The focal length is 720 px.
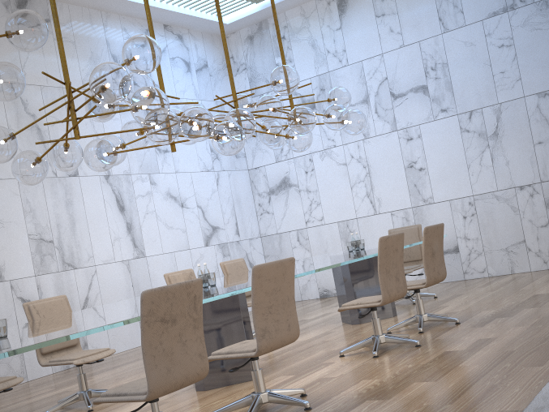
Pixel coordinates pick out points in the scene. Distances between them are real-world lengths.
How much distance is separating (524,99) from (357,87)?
2.69 metres

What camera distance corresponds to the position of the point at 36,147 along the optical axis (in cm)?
939

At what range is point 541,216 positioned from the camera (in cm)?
1039

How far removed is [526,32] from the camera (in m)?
10.4

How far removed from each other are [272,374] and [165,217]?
17.8 ft

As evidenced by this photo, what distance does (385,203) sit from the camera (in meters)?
11.7

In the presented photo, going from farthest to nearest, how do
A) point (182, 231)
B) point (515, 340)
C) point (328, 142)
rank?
point (328, 142)
point (182, 231)
point (515, 340)

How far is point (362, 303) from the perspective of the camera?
6.24 metres

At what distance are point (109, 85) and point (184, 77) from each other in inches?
297

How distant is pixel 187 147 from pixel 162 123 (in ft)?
21.4

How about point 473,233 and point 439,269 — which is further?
point 473,233

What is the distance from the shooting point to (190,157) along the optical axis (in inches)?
469

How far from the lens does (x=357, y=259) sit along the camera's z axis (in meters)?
6.42

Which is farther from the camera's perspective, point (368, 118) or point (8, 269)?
point (368, 118)

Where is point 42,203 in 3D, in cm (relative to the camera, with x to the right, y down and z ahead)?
(-301, -3, 929)

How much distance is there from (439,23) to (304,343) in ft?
19.3

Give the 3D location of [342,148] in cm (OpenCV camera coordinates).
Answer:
(114, -95, 1210)

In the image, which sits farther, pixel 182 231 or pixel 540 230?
pixel 182 231

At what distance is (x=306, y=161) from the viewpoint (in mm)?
12512

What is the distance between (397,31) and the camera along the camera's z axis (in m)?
11.4

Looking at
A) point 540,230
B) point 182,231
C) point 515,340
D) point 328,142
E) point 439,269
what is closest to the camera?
point 515,340

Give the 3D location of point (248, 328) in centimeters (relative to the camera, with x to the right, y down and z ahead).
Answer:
(-22, 105, 609)

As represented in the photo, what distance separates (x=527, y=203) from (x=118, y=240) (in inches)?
233
